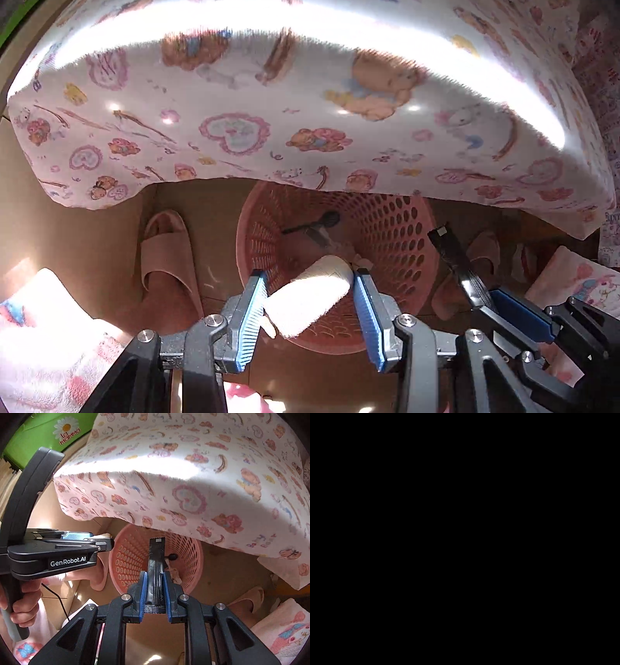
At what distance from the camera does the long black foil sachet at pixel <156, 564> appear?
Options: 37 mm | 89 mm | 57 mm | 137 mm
137 mm
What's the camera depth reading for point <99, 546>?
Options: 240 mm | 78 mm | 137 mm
137 mm
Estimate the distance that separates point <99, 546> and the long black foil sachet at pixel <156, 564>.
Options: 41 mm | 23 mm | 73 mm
73 mm
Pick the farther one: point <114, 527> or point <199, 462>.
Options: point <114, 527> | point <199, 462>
point <114, 527>
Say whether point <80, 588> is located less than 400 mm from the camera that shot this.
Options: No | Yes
No
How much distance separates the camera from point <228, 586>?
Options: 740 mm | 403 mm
403 mm
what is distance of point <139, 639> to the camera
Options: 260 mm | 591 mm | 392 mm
392 mm
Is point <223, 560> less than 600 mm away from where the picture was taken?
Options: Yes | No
Yes
